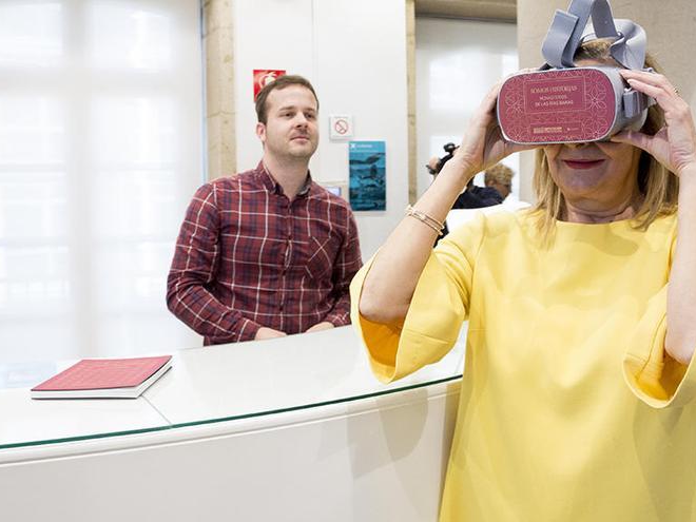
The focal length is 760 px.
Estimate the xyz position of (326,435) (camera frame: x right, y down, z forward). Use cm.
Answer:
(-4, 29, 128)

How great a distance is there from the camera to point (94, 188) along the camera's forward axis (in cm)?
480

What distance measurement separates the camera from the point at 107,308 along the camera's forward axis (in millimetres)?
4878

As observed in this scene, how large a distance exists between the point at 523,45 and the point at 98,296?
9.89ft

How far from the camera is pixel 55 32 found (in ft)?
15.2

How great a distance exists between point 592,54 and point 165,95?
4081mm

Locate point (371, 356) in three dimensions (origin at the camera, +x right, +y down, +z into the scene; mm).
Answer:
(39, 157, 1248)

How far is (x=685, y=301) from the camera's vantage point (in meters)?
1.00

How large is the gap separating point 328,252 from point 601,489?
1.68 metres

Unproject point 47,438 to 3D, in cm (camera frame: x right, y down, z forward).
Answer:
(-44, 26, 113)

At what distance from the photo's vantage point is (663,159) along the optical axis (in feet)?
3.56

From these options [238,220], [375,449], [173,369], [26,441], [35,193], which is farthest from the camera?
[35,193]

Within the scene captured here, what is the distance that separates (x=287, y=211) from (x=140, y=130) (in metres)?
2.58

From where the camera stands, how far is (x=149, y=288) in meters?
4.95

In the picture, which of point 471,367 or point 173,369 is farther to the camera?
point 173,369

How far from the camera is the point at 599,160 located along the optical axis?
116 cm

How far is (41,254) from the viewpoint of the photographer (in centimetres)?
475

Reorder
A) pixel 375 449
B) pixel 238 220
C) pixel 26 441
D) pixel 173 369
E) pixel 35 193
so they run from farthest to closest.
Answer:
1. pixel 35 193
2. pixel 238 220
3. pixel 173 369
4. pixel 375 449
5. pixel 26 441

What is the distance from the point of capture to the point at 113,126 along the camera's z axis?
15.8 ft

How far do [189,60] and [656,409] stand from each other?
4323 mm

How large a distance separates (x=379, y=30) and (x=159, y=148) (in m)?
1.59

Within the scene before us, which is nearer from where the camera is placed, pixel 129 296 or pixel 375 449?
pixel 375 449

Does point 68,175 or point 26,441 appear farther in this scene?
point 68,175
